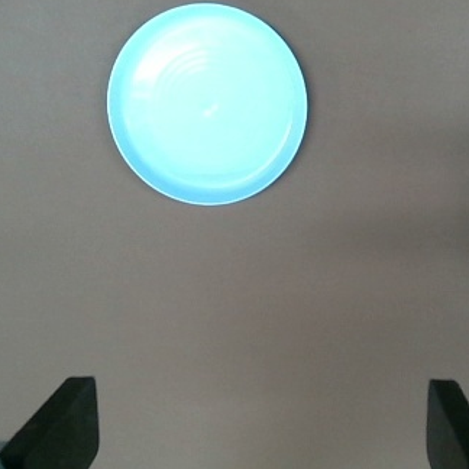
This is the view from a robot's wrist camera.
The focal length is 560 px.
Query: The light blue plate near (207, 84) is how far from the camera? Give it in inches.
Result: 20.8 inches
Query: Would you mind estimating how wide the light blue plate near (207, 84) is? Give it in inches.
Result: 7.3 inches
